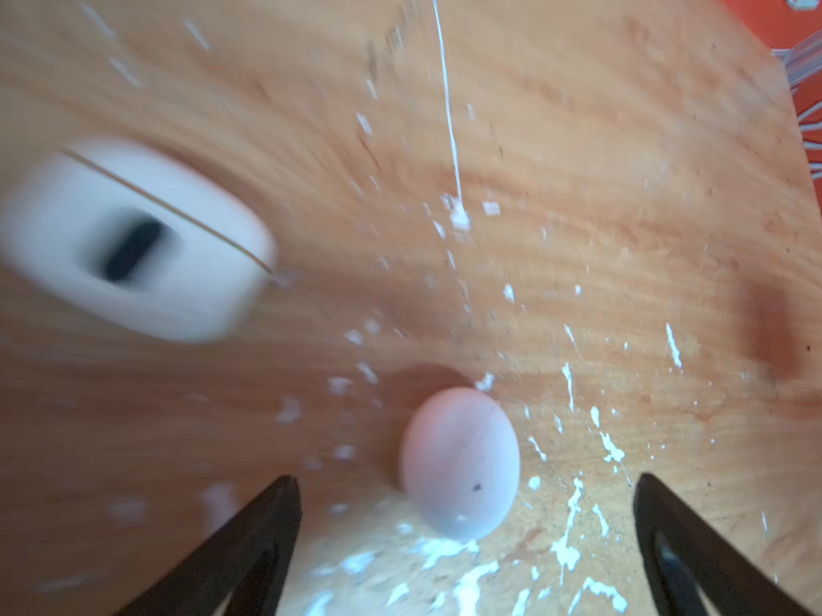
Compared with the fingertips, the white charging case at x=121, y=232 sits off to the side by nine centimetres left.
